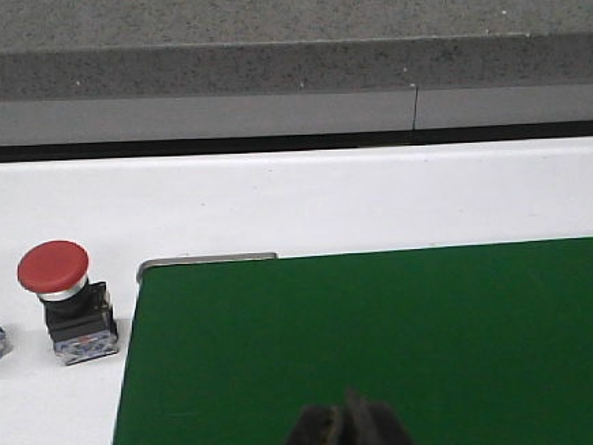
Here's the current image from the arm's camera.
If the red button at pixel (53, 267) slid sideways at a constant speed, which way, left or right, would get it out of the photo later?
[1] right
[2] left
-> [1]
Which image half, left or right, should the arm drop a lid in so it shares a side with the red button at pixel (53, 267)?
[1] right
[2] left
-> [2]
